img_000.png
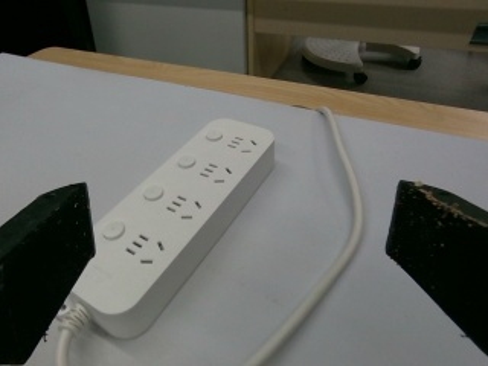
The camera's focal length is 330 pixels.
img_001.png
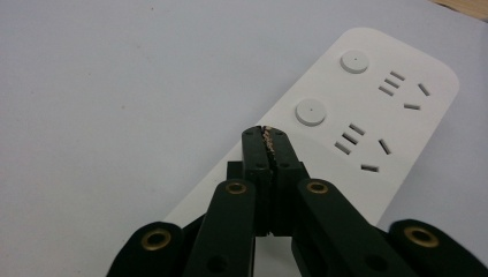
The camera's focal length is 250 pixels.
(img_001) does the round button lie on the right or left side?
right
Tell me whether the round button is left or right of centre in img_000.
left
